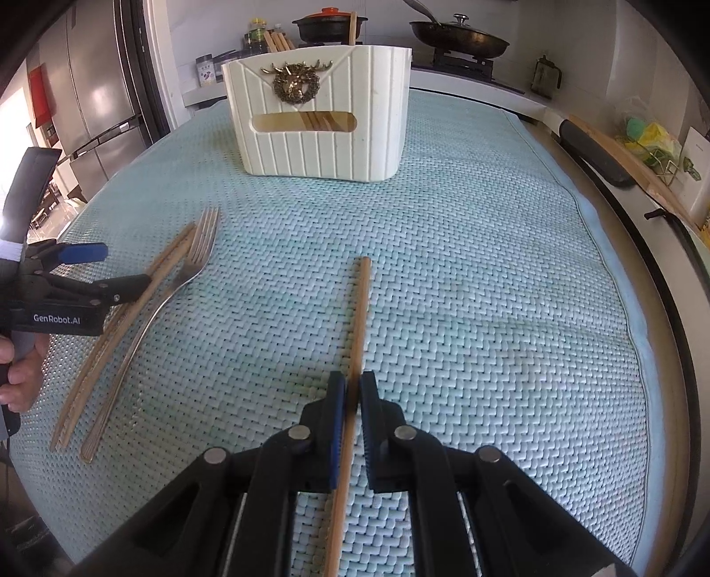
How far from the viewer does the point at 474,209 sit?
0.207 meters

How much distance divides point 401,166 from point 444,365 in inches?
8.34

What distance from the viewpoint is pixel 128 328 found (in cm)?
14.3

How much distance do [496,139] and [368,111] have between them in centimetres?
29.0

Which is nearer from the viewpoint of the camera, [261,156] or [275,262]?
[275,262]

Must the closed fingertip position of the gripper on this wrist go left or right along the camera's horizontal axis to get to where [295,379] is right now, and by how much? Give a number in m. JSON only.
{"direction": "left", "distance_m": 0.028}

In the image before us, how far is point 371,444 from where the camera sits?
0.233 feet

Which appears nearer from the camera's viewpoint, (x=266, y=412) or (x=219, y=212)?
(x=266, y=412)

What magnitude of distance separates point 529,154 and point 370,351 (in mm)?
405

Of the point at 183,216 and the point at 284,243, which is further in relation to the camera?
the point at 183,216

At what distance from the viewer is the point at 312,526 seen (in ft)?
0.294

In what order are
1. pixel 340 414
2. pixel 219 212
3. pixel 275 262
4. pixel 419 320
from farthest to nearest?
pixel 219 212 → pixel 275 262 → pixel 419 320 → pixel 340 414

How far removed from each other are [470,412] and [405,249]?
0.367 feet

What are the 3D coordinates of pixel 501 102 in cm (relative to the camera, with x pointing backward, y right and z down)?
(-43.6, 36.0, -48.8)

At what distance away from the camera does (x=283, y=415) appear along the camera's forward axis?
0.119 m

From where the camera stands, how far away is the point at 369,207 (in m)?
0.202

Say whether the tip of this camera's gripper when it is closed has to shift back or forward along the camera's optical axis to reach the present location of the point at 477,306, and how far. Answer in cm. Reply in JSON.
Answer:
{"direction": "forward", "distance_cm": 2.4}

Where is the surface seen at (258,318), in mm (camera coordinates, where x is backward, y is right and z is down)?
(-150, -53, 6)

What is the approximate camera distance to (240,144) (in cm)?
21.4

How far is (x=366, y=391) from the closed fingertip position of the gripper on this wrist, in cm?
2.7

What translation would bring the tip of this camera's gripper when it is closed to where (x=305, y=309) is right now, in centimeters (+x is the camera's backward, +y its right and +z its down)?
(-2.4, -2.6, -3.5)

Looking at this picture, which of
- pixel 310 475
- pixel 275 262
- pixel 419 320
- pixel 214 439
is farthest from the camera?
pixel 275 262

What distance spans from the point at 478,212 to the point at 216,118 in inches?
21.50

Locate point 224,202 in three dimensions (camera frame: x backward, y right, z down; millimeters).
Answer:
(-221, -117, -98)

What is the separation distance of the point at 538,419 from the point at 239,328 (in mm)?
174

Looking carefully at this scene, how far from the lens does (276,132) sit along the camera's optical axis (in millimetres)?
198

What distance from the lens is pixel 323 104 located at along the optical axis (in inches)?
6.61
